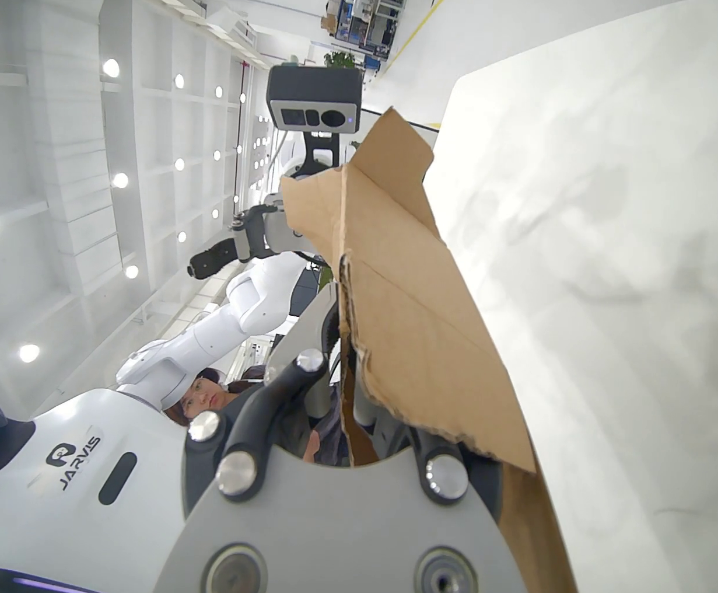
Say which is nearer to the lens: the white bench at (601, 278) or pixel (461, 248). the white bench at (601, 278)
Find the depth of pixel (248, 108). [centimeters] 647.4 centimeters
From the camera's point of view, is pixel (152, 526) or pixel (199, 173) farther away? pixel (199, 173)
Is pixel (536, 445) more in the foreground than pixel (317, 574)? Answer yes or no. no
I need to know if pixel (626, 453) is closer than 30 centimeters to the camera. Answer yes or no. yes
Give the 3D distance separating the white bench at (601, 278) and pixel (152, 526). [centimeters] 58.3 centimeters
